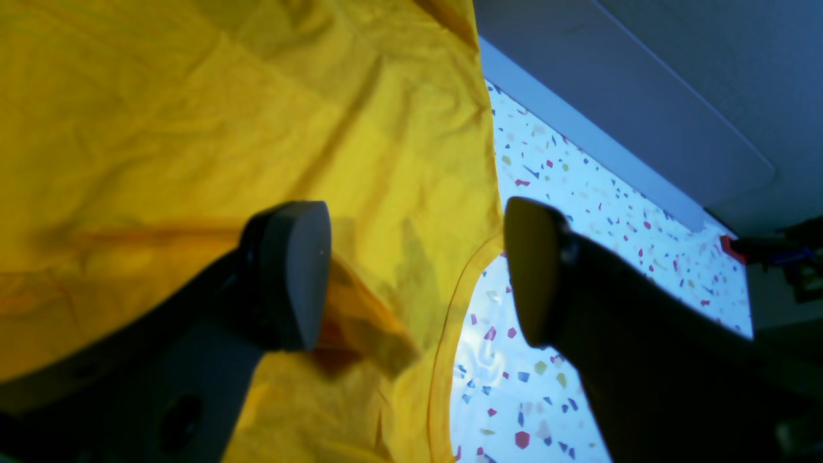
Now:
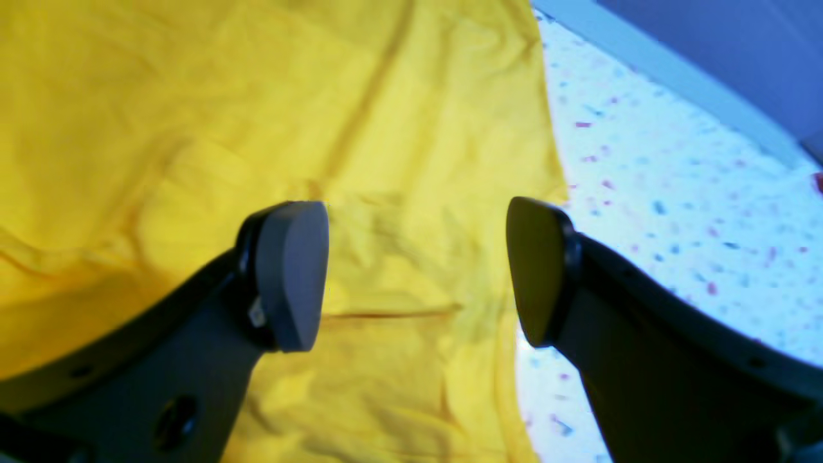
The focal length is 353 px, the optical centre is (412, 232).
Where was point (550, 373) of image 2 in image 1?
[479, 408]
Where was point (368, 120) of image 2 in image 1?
[329, 166]
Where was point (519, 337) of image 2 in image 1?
[454, 373]
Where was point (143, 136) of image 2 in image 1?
[106, 166]
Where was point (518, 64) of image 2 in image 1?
[470, 126]
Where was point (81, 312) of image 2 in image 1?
[19, 337]
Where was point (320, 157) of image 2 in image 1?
[280, 198]
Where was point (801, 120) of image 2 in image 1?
[703, 192]
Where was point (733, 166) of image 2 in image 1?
[642, 227]
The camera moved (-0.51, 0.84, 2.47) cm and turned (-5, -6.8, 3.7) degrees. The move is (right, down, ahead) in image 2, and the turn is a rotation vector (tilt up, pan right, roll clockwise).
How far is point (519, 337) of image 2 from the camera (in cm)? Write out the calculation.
In image 1: (454, 373)
Lens distortion: small
Corrected for the turn = (454, 373) rotated by (5, 6.8, -3.7) degrees = (503, 337)
Disparity in x = 503 - 519 = -16 px
Pixels from centre = 503 - 412 = 91 px
Depth = (focal length × move right - pixels from centre × move ahead) / disparity = (353 × (-0.51) - 91 × 2.47) / (-16) = (-180.03 - 224.77) / (-16) = -404.8 / (-16) = 25.3 cm
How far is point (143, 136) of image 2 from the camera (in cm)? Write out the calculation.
In image 1: (106, 166)
Lens distortion: small
Corrected for the turn = (106, 166) rotated by (5, 6.8, -3.7) degrees = (164, 158)
Disparity in y = 158 - 136 = 22 px
Pixels from centre = 158 - 232 = -74 px
Depth = (focal length × move down - pixels from centre × move ahead) / disparity = (353 × 0.84 - (-74) × 2.47) / 22 = (296.52 - (-182.78)) / 22 = 479.3 / 22 = 21.8 cm
